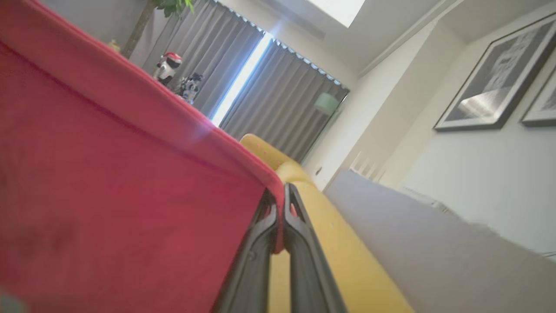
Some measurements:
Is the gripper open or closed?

The gripper is closed, with its jaws pinching the fabric.

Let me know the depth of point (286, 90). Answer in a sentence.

I'd say 3.41 m.

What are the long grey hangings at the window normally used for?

Blocking light and giving privacy.

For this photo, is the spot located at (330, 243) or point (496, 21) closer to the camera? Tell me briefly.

Going with the spot located at (330, 243).

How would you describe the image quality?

Hazy and slightly blurry, with washed-out light.

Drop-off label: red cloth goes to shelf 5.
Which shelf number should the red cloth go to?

The red cloth should go to shelf 5.

